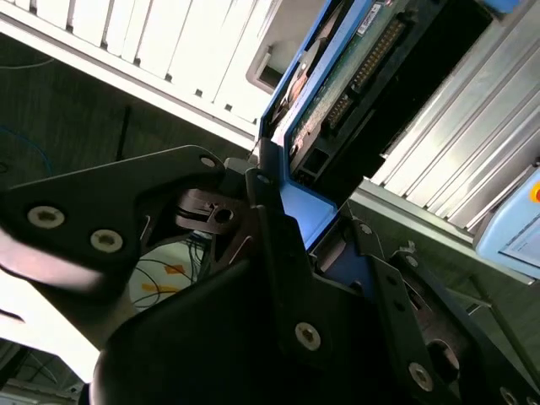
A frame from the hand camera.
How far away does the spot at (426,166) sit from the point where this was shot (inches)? About 17.9 inches
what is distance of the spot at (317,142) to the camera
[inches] About 4.8 inches
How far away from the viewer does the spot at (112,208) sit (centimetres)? About 7.5 centimetres
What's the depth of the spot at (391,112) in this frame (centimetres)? About 11.2 centimetres
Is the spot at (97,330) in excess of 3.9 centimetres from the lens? Yes
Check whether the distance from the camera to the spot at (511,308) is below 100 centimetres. No
